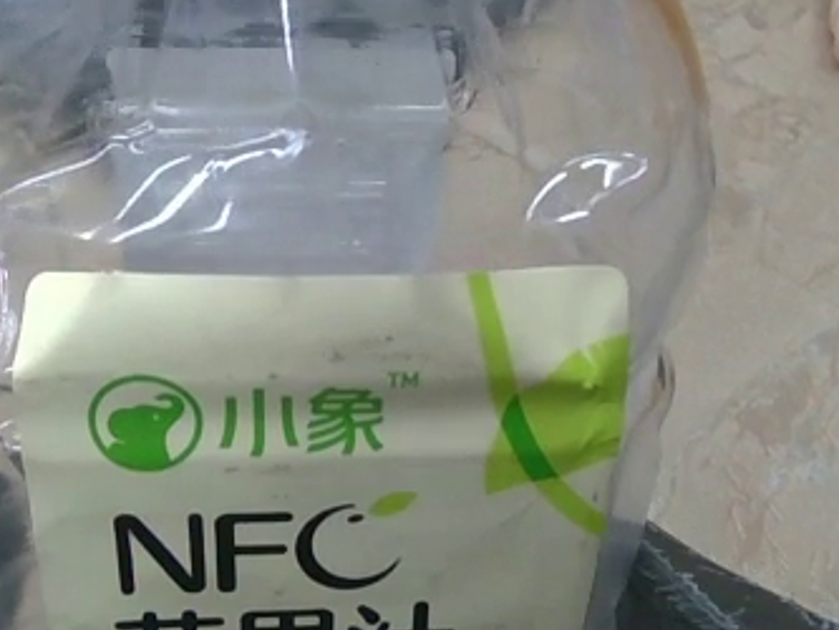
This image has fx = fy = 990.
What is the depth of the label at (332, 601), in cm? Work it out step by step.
Physical size ≈ 5.1 cm
Opposite edges: (46, 601), (588, 601)
Size in the image = 588 − 46 = 542 px
Depth = focal length × physical size / size in the image = 990 × 5.1 / 542 = 9.3 cm
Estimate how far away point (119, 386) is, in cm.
8.1
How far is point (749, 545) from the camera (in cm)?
34.2
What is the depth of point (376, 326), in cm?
8.1
